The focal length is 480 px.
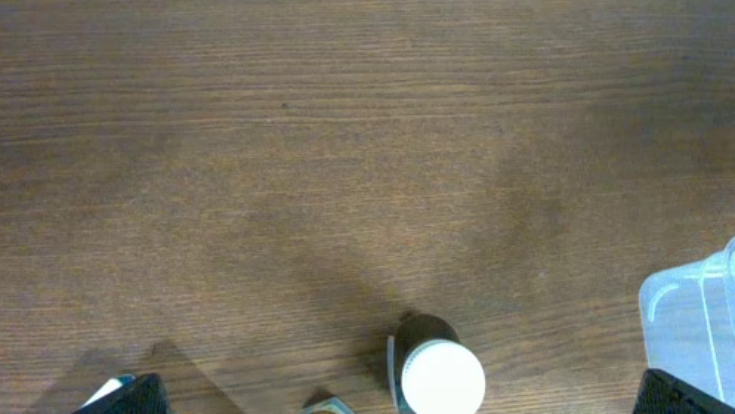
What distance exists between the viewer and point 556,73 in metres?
0.328

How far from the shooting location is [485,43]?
1.097 feet

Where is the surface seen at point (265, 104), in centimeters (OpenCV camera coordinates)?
(-6.5, -6.6, 32.2)

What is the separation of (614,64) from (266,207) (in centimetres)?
25.9

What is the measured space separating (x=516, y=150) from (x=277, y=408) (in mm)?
218

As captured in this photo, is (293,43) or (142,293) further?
(293,43)

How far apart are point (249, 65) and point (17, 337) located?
0.212 metres

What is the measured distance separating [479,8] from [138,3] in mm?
234

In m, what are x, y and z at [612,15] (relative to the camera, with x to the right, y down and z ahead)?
(0.179, -0.140, 0.341)

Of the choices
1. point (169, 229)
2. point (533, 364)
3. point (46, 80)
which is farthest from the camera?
point (46, 80)

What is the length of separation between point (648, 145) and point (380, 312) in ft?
0.700

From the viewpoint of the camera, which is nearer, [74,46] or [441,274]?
[441,274]

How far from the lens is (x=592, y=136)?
31.6cm

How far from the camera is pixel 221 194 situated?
1.002 ft

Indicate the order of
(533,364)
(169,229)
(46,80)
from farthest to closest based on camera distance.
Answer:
1. (46,80)
2. (169,229)
3. (533,364)

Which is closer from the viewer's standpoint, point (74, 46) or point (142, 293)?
point (142, 293)

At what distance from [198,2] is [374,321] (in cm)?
24.6

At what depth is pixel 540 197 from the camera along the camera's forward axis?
0.999ft

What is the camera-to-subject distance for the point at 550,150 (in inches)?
12.33

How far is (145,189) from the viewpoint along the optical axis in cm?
30.6

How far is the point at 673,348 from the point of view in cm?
27.8

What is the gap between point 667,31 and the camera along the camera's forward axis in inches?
13.30

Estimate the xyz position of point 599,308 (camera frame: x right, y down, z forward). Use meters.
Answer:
(0.145, 0.063, 0.285)
